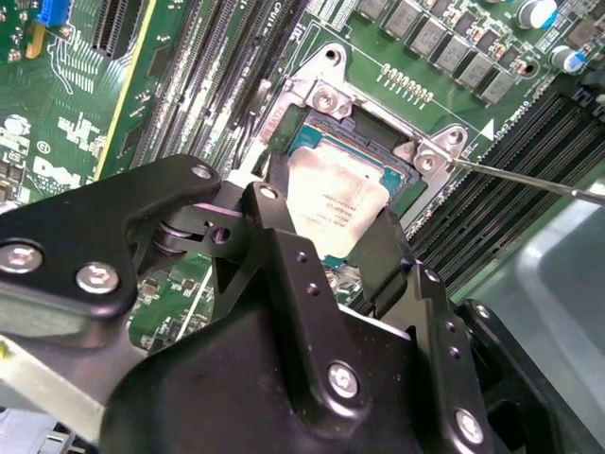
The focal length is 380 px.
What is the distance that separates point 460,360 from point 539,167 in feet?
0.335

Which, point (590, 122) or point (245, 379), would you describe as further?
point (590, 122)

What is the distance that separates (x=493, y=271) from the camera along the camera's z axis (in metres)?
0.180

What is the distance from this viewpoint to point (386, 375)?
0.079 m

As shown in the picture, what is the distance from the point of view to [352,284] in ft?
0.602

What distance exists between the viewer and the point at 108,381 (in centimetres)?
6.1

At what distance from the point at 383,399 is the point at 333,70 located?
0.348ft

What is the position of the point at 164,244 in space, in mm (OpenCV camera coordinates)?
(-39, 6, 107)

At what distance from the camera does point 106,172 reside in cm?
12.6

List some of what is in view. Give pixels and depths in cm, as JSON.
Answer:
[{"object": "small flat square cpu", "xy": [332, 195], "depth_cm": 15.1}]

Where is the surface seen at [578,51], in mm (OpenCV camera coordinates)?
(94, -59, 126)

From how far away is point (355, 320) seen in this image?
0.292 feet

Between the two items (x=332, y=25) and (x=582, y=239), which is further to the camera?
(x=582, y=239)

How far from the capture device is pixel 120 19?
116 millimetres

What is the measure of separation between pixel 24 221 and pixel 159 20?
0.066 metres

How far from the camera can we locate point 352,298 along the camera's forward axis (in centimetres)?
19.1

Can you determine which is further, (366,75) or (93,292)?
(366,75)
